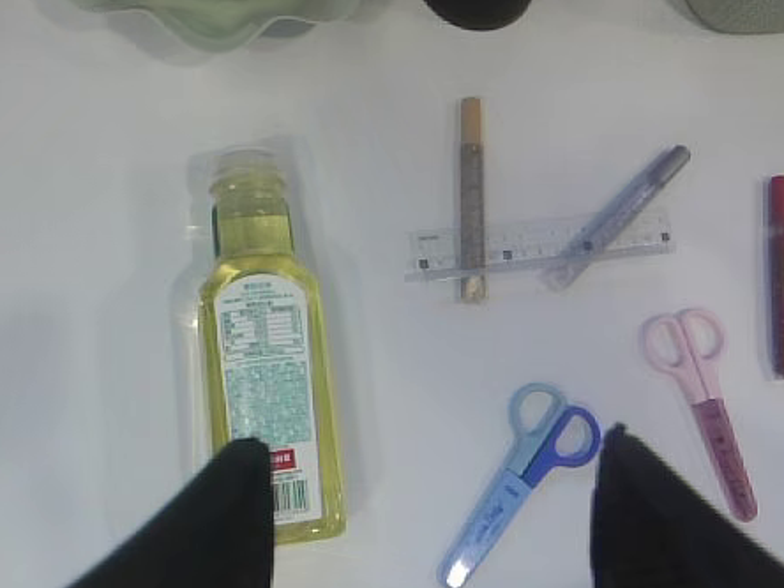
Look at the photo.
Operator: Lateral shift needed to align the end effector with the bottle near column 265, row 348 in centimeters? Digits only. Use signs: + is left.
Robot: +7.7
Operator: Determine the left-right offset of the blue scissors near column 525, row 467 from the fingertips. Give it in centimeters. Digits only. Use signs: + is left.
Robot: -5.3
Operator: Tell me the distance from the camera to the bottle near column 265, row 348. Give it in centimeters. Digits only.
Robot: 41.2
Operator: How far ahead, along the approach direction, is the blue scissors near column 525, row 467 from the gripper fingers in centimeters? Digits only.
Robot: 30.2
